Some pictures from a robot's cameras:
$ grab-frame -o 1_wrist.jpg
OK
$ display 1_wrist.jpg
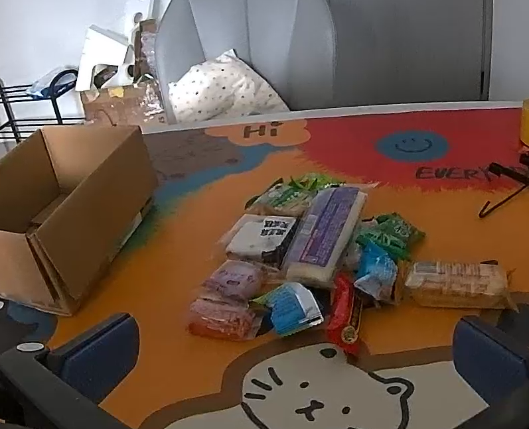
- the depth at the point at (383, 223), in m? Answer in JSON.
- {"value_m": 0.45}
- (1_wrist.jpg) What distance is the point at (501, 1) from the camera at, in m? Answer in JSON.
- {"value_m": 1.74}
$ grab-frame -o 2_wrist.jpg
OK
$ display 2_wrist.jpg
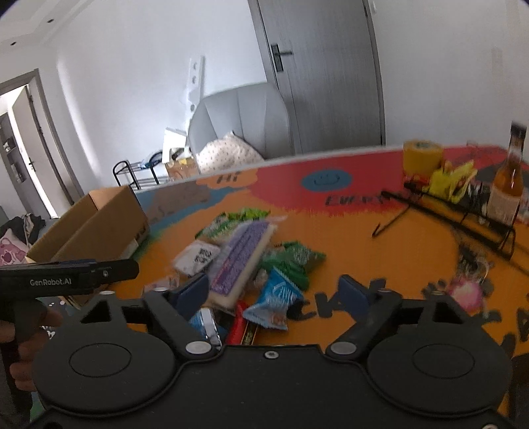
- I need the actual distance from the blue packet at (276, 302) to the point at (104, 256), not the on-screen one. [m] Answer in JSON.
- {"value_m": 0.27}
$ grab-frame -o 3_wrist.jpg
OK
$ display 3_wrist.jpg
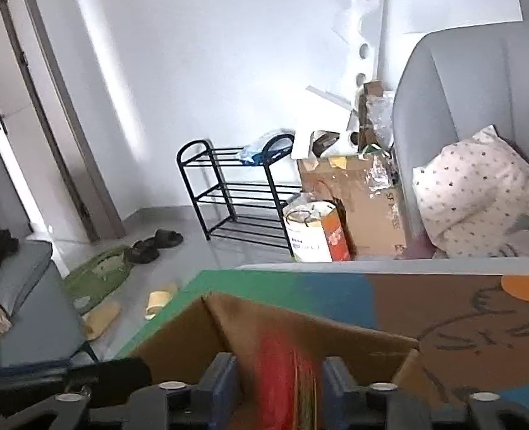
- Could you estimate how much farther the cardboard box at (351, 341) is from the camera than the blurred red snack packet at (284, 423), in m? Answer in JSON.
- {"value_m": 0.11}
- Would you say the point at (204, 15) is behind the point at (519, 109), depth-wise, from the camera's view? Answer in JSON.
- {"value": true}
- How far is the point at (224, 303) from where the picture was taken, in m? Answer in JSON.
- {"value_m": 0.30}
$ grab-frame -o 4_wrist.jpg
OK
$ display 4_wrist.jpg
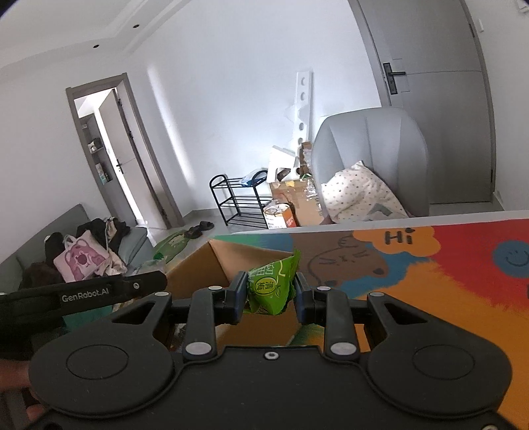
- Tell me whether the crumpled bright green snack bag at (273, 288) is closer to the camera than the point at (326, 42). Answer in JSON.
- {"value": true}
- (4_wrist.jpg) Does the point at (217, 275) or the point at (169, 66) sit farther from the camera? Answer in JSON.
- {"value": "point at (169, 66)"}
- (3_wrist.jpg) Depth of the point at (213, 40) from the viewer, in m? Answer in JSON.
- {"value_m": 2.16}
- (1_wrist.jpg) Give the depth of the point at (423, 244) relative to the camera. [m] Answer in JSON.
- {"value_m": 0.46}
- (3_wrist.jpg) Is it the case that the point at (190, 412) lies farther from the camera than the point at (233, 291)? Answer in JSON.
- {"value": false}
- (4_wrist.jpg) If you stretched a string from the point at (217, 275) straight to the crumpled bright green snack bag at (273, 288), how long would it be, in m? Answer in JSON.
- {"value_m": 0.27}
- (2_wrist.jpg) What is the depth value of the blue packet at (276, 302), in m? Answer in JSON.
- {"value_m": 0.22}
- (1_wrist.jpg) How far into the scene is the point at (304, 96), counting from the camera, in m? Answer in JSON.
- {"value_m": 1.23}
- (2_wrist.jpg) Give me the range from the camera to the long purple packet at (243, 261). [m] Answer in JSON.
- {"value_m": 0.26}
